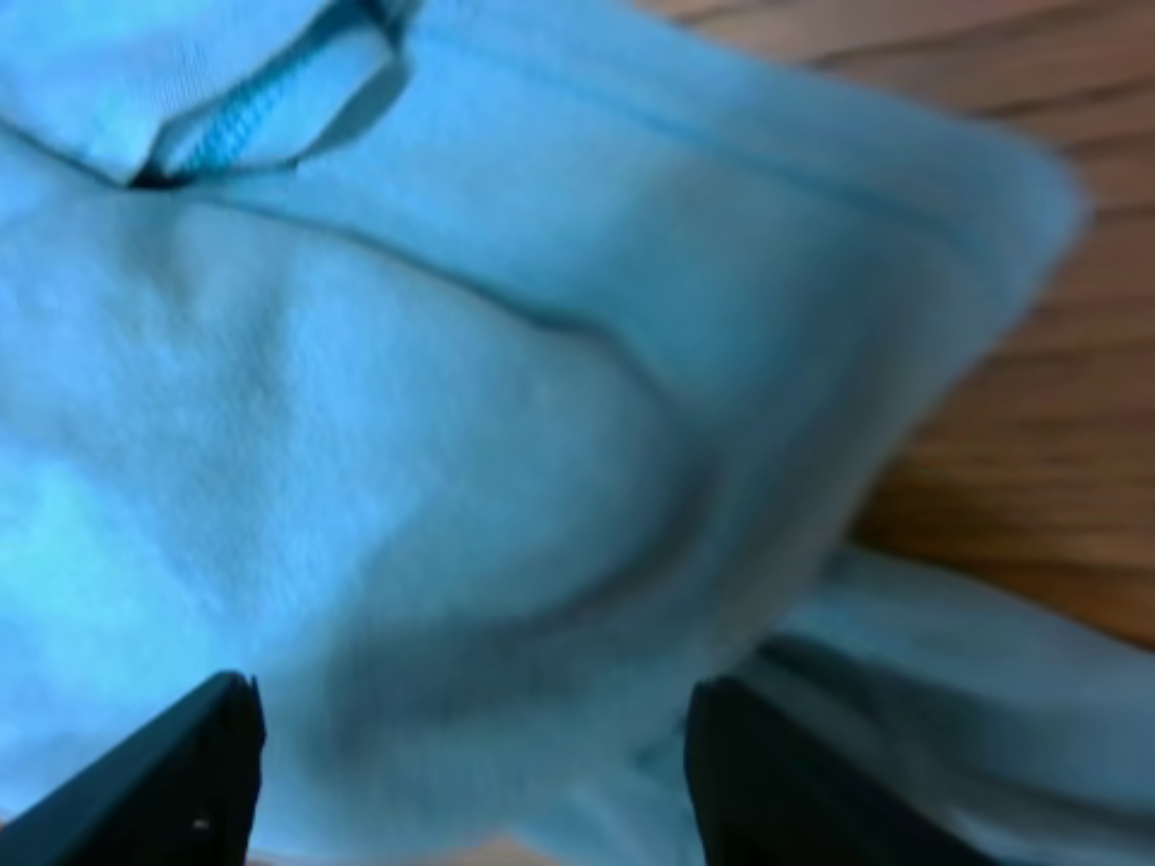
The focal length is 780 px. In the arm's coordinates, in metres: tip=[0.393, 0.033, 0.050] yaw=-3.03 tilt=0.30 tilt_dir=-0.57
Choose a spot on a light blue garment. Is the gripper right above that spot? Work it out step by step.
Light blue garment: pixel (400, 422)
Where the gripper would land: (522, 596)
Offset right in the image ~ -0.020 m
Offset up in the image ~ 0.027 m
Image right, in the arm's axes = (cos(yaw), sin(yaw)) = (cos(-3.03), sin(-3.03)) = (-0.994, -0.111)
Image up, in the arm's axes = (-sin(yaw), cos(yaw)) = (0.111, -0.994)
Move = offset right * image right + offset up * image up = -0.020 * (-0.994, -0.111) + 0.027 * (0.111, -0.994) = (0.023, -0.025) m
New position = tip + move = (0.393, 0.033) + (0.023, -0.025) = (0.416, 0.008) m
Distance to move = sqrt(0.023**2 + (-0.025)**2) = 0.034 m
Lined up (within 0.02 m)? 0.034 >= 0.02, so no
